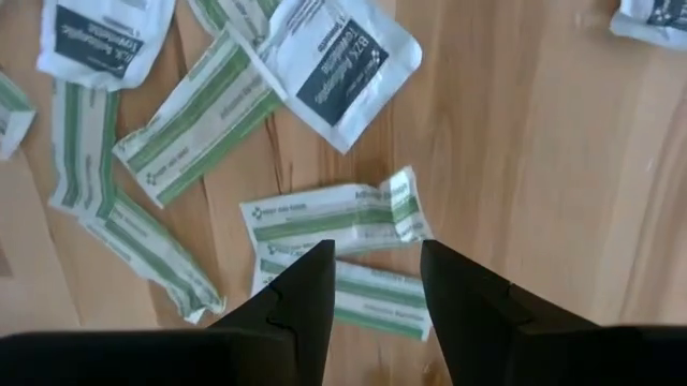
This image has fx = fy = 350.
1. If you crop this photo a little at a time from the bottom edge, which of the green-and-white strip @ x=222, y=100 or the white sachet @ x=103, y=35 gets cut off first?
the green-and-white strip
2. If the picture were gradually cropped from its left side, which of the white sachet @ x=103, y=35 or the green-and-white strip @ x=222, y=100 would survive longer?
the green-and-white strip
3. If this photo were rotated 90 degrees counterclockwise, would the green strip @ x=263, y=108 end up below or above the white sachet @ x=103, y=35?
above
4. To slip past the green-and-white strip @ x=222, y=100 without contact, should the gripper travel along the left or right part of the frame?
right
